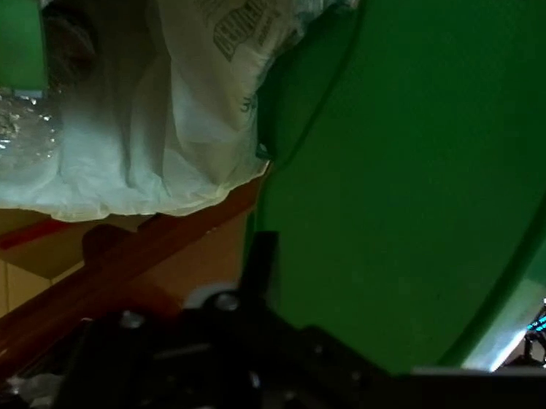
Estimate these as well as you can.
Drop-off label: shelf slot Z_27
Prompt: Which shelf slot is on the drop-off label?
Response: The drop-off label says shelf slot Z_27.

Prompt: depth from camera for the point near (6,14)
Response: 22 cm.

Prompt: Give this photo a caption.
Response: A dim view of a big green surface beside a white plastic bag, with dark gripper parts at the bottom.

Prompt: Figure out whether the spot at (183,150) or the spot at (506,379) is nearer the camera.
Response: The spot at (506,379).

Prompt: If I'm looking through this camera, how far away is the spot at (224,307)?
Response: 11 cm.

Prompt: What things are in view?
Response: In view are a large green plastic-looking object, a white plastic bag with printing, some clear crinkly plastic, reddish-brown wood and a black gripper.

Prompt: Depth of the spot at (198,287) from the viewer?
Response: 60 cm.

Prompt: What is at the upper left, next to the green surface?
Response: It is a white plastic bag with dark printing on it.

